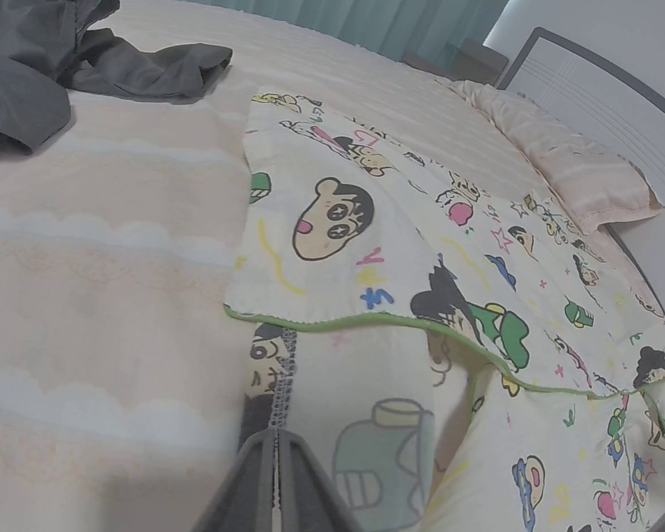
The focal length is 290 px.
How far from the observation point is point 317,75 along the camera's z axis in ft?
1.296

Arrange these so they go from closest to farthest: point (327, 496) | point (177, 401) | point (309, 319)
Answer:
point (327, 496), point (177, 401), point (309, 319)

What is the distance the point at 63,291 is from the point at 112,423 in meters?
0.057

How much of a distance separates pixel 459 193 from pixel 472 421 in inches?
8.91

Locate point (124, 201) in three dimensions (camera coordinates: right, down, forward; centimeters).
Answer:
(-10.3, -3.5, 12.2)

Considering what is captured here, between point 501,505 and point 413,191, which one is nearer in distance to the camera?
point 501,505

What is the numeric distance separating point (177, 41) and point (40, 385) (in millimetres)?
468

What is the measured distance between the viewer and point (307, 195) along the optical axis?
0.503 ft

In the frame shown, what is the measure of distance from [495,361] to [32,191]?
251mm

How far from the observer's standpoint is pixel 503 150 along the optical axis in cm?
60.9

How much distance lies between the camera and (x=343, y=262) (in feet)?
0.410

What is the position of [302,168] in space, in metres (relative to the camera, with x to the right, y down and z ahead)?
(-0.016, -0.055, 0.162)

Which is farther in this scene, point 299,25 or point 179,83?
point 299,25

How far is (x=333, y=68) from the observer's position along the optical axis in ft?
1.540

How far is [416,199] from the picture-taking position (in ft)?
0.684

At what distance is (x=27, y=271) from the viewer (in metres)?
0.080

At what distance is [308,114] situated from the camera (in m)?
0.249

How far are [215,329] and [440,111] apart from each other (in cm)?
65.1

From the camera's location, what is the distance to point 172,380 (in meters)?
0.086

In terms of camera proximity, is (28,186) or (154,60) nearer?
(28,186)

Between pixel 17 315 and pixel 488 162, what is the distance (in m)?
0.564

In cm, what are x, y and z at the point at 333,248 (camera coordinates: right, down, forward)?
(0.1, -0.8, 13.3)

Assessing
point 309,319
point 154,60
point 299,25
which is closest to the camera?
point 309,319
